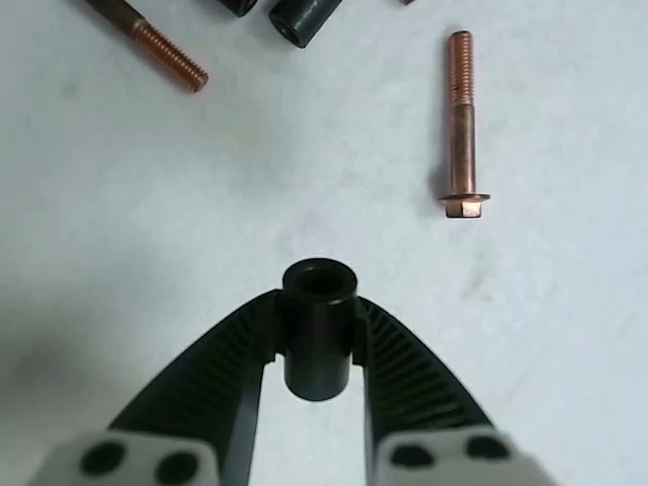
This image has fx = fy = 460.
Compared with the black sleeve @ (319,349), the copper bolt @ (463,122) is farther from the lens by 58 millimeters.
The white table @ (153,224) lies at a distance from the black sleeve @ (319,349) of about 95 millimeters.
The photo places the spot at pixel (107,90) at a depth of 173 millimeters.
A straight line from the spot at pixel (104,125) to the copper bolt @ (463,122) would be 139 millimeters long.
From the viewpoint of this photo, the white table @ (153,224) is 182 millimeters away.
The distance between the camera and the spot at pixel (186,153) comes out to 180 millimeters.
